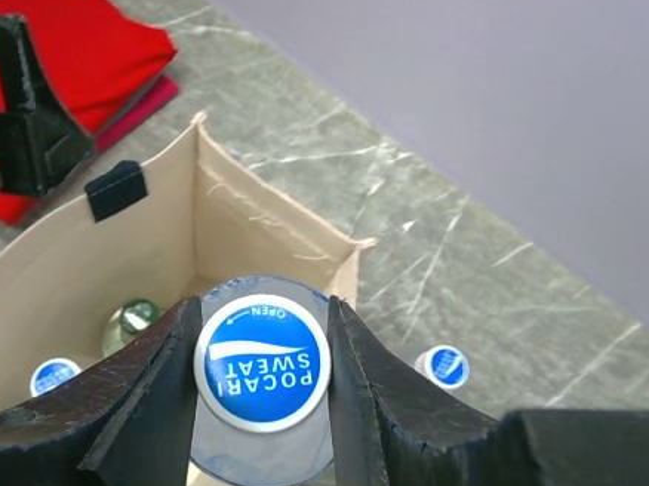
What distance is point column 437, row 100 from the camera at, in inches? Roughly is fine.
26

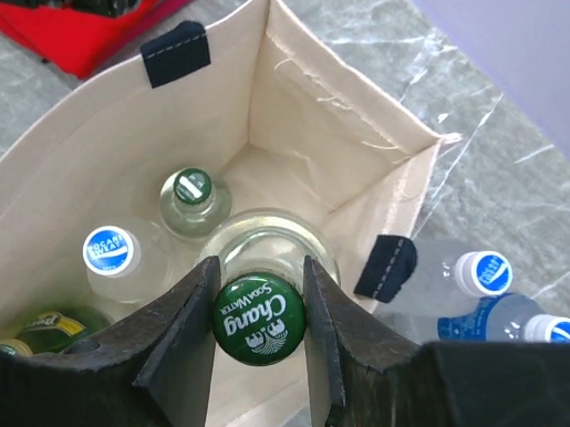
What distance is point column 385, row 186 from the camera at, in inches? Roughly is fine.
11

